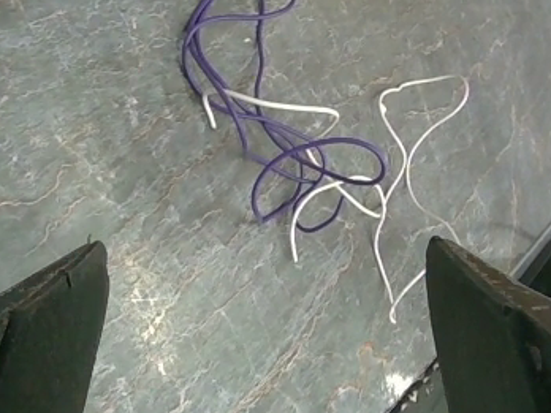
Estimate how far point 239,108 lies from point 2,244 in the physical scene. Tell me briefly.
It's about 115 mm.
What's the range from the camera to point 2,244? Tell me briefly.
About 174 mm from the camera.
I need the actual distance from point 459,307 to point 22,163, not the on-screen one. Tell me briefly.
approx 129 mm
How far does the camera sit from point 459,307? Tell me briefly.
Its depth is about 124 mm.
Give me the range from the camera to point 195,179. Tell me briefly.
The depth is 233 mm.
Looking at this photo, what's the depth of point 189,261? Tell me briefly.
Looks like 228 mm.
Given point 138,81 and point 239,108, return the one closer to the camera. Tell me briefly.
It's point 138,81.
